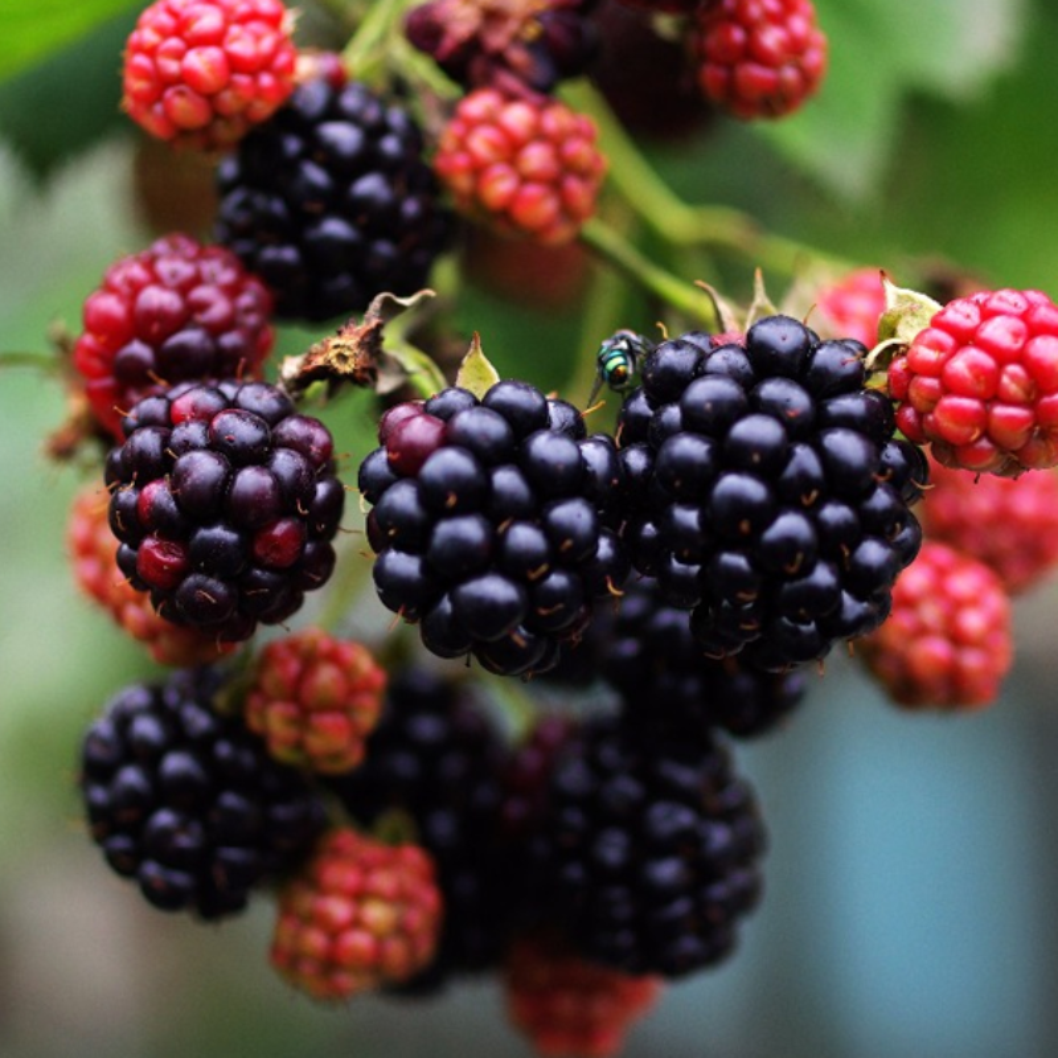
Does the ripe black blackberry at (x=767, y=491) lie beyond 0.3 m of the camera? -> No.
